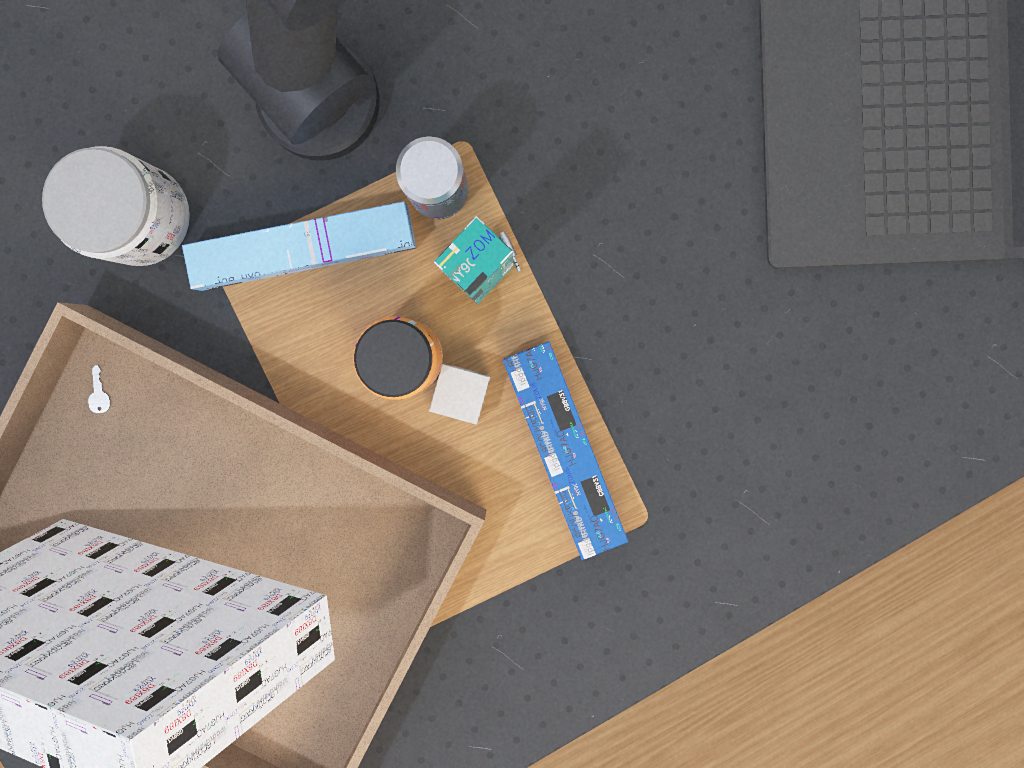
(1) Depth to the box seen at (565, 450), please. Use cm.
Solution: 112.2 centimetres
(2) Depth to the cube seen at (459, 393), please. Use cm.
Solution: 111.6 centimetres
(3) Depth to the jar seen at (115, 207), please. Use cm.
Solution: 102.4 centimetres
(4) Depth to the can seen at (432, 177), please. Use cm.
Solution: 101.9 centimetres
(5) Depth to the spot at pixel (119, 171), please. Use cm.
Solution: 102.4 centimetres
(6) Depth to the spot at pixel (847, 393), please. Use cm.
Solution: 115.9 centimetres
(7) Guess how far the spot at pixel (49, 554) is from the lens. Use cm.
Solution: 107.9 centimetres
